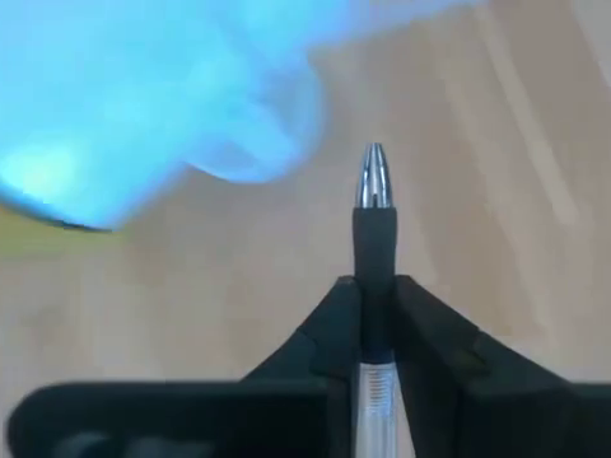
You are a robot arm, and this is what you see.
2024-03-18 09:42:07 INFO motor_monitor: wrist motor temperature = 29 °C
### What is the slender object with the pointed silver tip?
The slender object is a pen.

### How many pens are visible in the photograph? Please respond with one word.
One.

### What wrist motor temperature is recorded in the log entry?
The recorded wrist motor temperature is 29 °C.

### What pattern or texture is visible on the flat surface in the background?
The surface displays a blurred, wood-like pattern of lighter and darker brown bands.

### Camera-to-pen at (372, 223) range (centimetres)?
8.8 centimeters

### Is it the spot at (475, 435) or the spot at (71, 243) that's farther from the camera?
the spot at (71, 243)

